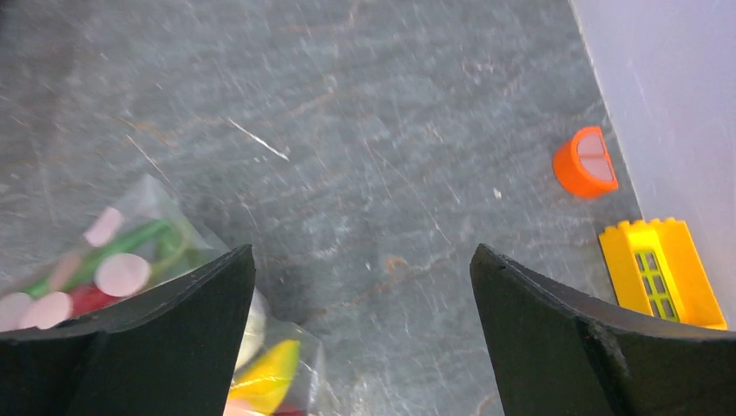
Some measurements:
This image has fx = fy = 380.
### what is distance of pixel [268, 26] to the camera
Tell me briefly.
The depth is 39.2 centimeters.

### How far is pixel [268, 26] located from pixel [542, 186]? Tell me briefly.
It comes to 32.6 centimeters.

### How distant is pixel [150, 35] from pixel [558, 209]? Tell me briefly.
Estimated: 43.8 centimeters.

